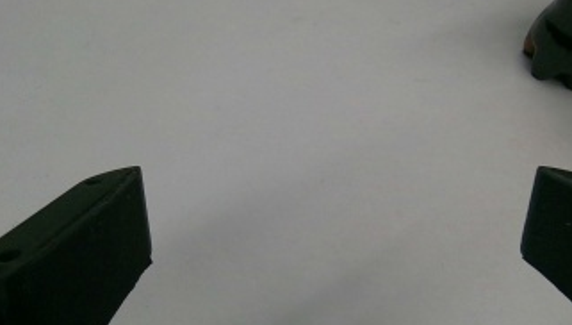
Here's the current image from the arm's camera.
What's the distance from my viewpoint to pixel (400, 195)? 21.4 cm.
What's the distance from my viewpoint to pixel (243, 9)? 29.4 cm.
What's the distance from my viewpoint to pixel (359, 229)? 20.1 cm.
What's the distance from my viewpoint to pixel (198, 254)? 19.1 cm.
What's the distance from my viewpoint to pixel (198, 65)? 26.0 cm.
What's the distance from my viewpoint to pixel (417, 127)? 24.1 cm.
